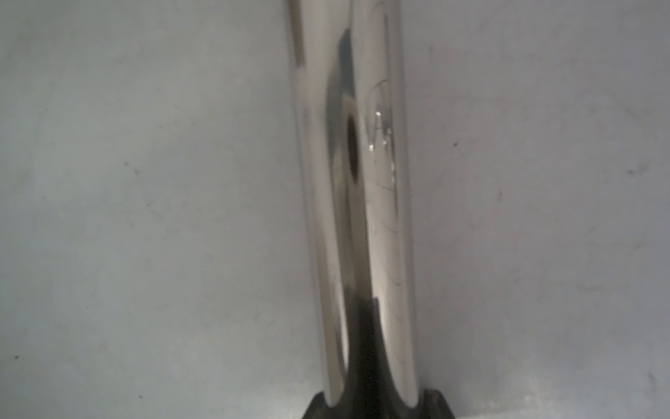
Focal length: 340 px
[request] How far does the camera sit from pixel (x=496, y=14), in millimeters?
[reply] around 76 millimeters
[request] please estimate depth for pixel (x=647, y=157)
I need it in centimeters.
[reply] around 7.2 centimeters
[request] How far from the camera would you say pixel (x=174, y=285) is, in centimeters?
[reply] around 10.5 centimeters
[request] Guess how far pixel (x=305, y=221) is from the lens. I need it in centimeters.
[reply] around 9.3 centimeters
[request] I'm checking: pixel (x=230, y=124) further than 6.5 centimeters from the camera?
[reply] yes
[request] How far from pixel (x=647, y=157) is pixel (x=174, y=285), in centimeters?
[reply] around 12.9 centimeters
